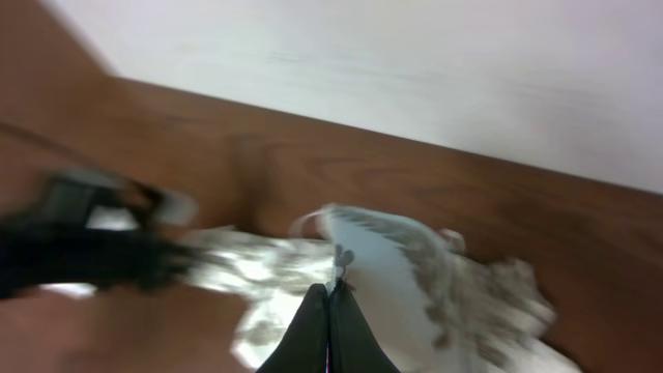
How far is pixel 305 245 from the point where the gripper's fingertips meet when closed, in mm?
453

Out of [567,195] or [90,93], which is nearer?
[567,195]

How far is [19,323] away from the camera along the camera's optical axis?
23.25 inches

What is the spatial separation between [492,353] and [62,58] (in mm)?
1115

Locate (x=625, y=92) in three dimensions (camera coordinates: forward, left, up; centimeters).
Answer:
(37.3, -33.3, 10.4)

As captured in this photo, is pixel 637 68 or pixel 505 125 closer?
pixel 637 68

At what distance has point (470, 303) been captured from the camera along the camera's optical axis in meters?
0.447

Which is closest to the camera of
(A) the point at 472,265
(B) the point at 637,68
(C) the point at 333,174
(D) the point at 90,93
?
(B) the point at 637,68

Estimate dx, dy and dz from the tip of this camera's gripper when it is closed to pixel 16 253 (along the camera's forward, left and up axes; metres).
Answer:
(0.212, 0.288, -0.028)

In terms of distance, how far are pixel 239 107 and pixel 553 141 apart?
0.613 meters

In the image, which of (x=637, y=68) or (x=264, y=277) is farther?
(x=264, y=277)

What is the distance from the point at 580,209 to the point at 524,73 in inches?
8.95

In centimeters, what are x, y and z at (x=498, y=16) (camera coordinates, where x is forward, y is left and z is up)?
(36.6, -18.7, 18.6)

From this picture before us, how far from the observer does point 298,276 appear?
50.2 centimetres

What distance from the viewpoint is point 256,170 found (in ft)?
2.166

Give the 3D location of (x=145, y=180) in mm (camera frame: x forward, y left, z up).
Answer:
(712, 389, 9)

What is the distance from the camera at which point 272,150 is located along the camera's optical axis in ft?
2.225

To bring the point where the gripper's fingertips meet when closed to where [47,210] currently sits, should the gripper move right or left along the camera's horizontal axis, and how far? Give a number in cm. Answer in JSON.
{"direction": "left", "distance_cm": 26.9}

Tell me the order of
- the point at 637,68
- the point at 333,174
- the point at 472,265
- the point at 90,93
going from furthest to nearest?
the point at 90,93 > the point at 333,174 > the point at 472,265 > the point at 637,68

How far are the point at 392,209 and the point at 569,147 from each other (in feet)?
0.871

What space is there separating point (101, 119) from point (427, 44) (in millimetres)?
840

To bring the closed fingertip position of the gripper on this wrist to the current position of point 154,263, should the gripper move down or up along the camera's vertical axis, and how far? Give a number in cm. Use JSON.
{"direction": "down", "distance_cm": 6.1}

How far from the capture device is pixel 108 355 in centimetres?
52.4

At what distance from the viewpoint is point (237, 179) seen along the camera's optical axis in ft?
2.158

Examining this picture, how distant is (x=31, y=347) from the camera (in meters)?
0.560

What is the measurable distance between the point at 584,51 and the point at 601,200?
0.795 ft

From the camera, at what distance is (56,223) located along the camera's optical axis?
326 millimetres
